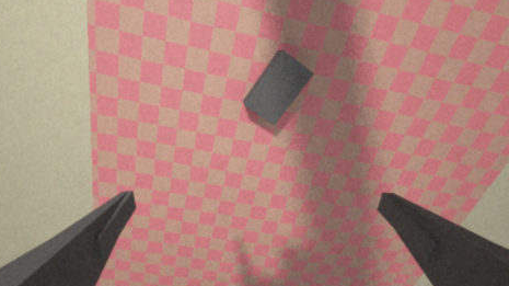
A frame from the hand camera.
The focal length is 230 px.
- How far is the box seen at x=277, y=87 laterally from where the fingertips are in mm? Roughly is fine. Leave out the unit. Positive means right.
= 36
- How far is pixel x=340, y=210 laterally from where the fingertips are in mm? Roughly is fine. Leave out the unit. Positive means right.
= 150
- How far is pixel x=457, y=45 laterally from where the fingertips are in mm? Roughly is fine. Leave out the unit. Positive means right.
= 236
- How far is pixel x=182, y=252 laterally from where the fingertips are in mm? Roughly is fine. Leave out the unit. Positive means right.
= -89
